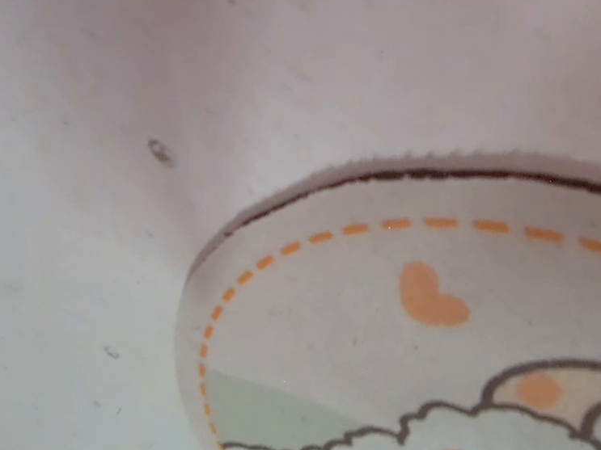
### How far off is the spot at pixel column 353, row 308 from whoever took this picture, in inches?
4.2 inches.

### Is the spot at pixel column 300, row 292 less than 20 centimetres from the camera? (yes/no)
Yes.

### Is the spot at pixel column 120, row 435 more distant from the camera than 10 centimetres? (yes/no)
Yes.

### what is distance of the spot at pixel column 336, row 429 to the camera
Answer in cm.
13.6 centimetres.

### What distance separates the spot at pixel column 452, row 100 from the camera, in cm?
7.3 centimetres.

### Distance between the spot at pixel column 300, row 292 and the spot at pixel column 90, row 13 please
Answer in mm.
59 millimetres.

